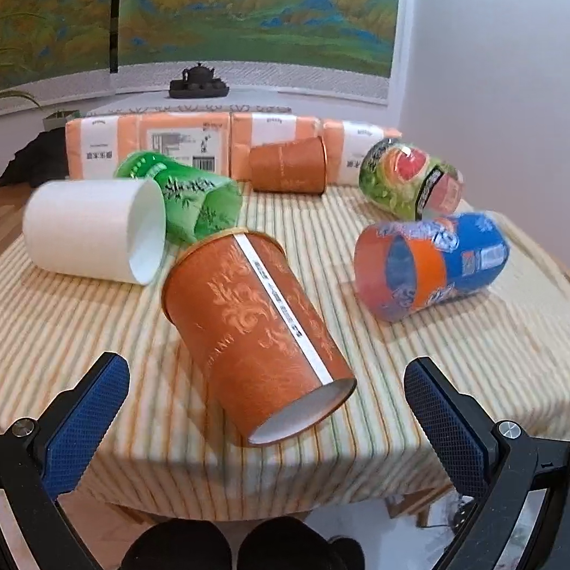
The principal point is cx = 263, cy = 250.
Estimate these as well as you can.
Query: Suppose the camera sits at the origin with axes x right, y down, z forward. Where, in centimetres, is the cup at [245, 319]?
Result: [-0.9, 2.4, 13.0]
